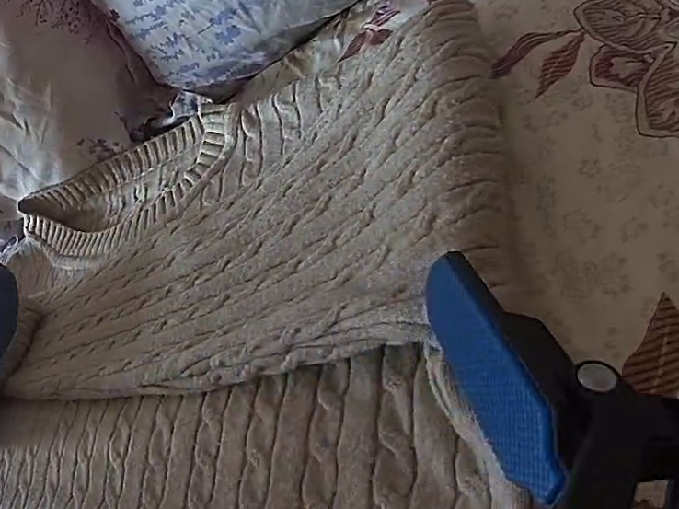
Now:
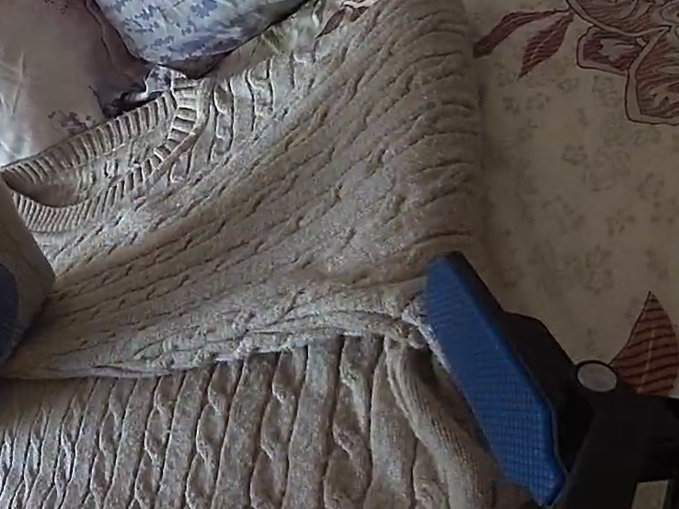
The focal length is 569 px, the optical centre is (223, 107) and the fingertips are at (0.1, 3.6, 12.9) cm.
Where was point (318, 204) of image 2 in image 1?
[354, 224]
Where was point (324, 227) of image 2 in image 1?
[360, 246]
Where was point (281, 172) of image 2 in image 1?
[315, 194]
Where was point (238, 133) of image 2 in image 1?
[268, 157]
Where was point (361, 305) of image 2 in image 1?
[402, 316]
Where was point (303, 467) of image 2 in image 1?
[352, 468]
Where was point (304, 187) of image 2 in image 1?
[338, 208]
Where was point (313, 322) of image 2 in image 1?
[356, 334]
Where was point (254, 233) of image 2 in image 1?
[292, 253]
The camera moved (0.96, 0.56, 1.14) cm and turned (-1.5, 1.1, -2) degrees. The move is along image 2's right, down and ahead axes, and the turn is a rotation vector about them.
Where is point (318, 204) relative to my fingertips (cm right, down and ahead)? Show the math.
Match in image 1: (354, 224)
Lens distortion: too large to triangulate
Depth by eye ≈ 19.0 cm
Right of the camera = (x - centre x) · depth / focal length = (318 - 223) · 19.0 / 569 = 3.2 cm
Down from the camera = (y - centre y) · depth / focal length = (204 - 107) · 19.0 / 569 = 3.2 cm
From the fingertips = (right, down, depth) - fingertips = (3.2, 3.2, 19.0) - (0.1, 3.6, 12.9) = (3.1, -0.4, 6.1) cm
Would closing now pinch that exact spot? no
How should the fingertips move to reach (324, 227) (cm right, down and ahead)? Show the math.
Match in image 1: (360, 246)
Lens distortion: too large to triangulate
Depth by eye ≈ 18.1 cm
Right of the camera = (x - centre x) · depth / focal length = (324 - 223) · 18.1 / 569 = 3.2 cm
Down from the camera = (y - centre y) · depth / focal length = (227 - 107) · 18.1 / 569 = 3.8 cm
From the fingertips = (right, down, depth) - fingertips = (3.2, 3.8, 18.1) - (0.1, 3.6, 12.9) = (3.1, 0.2, 5.2) cm
Would closing now pinch that exact spot? no
